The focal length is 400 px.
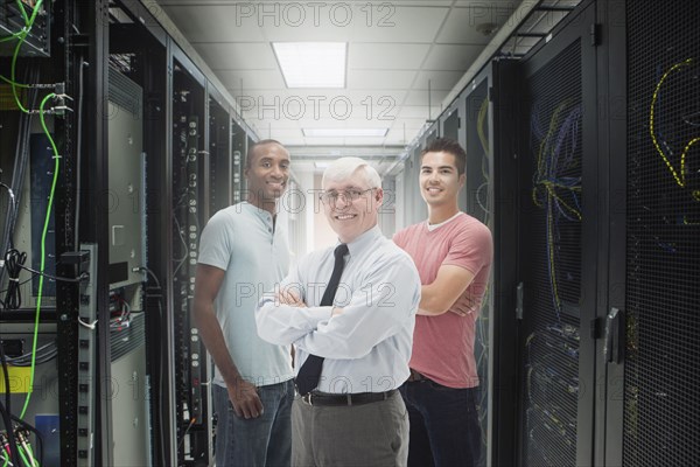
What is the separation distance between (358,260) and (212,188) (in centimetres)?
118

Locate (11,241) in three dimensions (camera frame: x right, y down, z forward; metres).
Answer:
(-1.01, 0.02, 1.18)

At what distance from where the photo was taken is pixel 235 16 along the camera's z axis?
6.37 feet

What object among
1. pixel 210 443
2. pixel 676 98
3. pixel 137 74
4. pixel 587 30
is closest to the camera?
pixel 676 98

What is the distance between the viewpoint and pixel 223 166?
222cm

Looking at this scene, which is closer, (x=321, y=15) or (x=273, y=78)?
(x=321, y=15)

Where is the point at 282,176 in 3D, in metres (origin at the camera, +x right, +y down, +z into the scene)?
(-0.30, -0.26, 1.80)

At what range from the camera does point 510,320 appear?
1.85m

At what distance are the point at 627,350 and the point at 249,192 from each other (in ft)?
5.00

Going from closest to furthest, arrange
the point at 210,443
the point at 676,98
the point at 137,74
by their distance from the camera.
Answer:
1. the point at 676,98
2. the point at 137,74
3. the point at 210,443

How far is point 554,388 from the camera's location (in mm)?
1550

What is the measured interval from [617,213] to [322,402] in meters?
1.07

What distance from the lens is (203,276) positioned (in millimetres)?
1666

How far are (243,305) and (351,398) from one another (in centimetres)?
62

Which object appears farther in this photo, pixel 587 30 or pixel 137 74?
pixel 137 74

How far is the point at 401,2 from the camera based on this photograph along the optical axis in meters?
1.90

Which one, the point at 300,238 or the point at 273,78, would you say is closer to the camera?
the point at 300,238

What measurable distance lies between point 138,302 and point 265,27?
4.80 feet

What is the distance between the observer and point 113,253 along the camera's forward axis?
1.38 m

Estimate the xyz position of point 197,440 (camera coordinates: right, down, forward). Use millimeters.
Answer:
(-802, 1091, 2096)

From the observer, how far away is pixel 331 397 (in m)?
1.30

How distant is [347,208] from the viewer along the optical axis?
142 cm

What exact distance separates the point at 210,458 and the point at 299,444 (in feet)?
3.44
